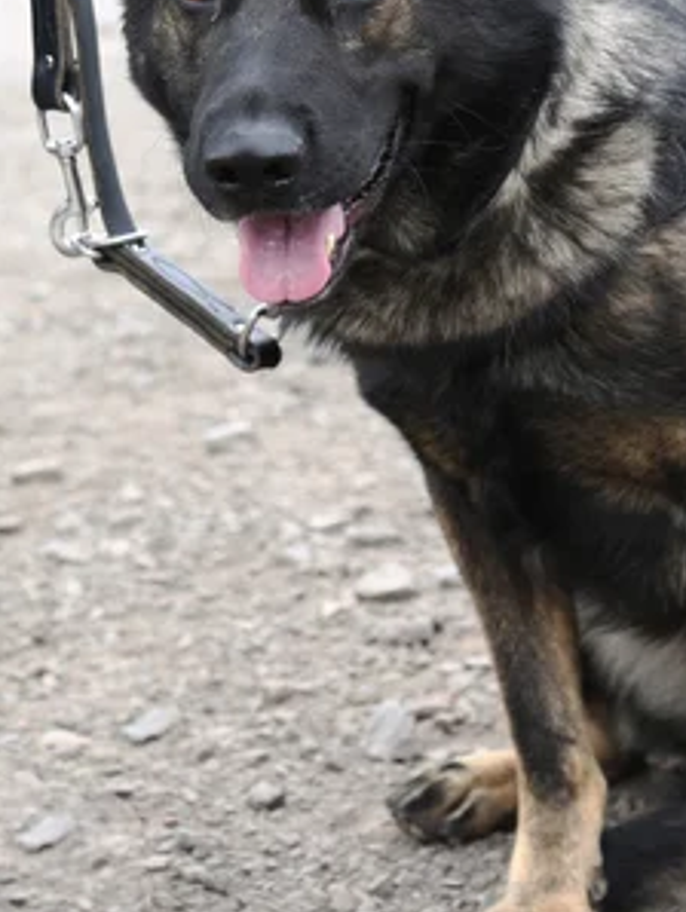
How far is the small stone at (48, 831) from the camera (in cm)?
298.8
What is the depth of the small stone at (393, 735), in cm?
325.8
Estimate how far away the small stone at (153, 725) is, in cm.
329.7
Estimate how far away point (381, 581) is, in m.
3.729
